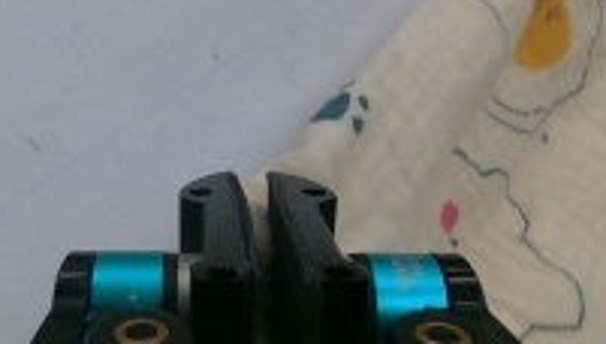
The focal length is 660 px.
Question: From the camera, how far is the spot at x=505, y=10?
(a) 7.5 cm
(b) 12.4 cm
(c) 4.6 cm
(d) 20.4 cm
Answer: d

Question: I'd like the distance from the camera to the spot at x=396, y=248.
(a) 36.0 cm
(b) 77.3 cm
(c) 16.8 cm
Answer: c

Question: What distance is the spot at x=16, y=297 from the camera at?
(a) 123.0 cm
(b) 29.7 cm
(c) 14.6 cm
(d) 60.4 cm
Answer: c

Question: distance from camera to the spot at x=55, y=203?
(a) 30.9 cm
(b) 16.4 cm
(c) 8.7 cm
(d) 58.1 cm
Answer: b

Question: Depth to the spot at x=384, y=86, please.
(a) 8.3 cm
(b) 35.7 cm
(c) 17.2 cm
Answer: c

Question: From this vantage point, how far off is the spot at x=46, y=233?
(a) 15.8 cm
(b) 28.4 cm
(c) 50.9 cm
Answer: a

